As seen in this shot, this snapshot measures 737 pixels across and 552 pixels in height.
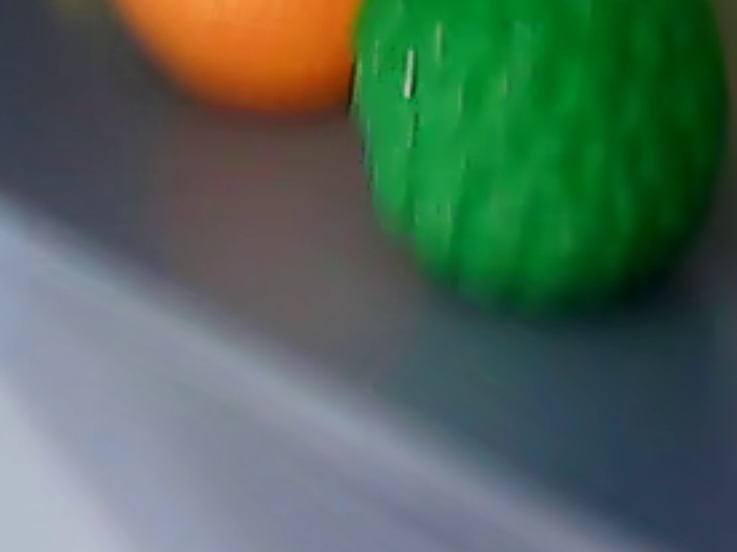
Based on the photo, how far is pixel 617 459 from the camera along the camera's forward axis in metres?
0.175

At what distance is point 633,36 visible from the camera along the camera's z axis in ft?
0.571

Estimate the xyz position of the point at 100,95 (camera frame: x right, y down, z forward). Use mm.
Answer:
(-40, -27, 267)

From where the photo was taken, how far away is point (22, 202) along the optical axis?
9.61 inches

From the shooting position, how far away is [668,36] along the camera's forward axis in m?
0.177

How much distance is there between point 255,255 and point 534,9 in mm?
62

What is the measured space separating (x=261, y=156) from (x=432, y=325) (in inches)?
2.00

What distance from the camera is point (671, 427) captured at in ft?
0.584

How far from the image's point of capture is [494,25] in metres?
0.173

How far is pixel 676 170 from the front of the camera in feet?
0.590

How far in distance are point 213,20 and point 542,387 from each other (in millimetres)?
77

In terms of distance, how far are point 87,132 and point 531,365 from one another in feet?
0.308

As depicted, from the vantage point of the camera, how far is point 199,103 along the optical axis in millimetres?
257

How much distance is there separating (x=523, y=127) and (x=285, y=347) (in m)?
0.044

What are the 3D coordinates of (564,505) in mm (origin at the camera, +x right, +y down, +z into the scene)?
(19, 22, 172)

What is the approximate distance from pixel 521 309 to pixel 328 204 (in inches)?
1.58

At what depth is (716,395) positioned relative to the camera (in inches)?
7.12

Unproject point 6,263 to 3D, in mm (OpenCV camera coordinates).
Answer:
(-49, -2, 246)
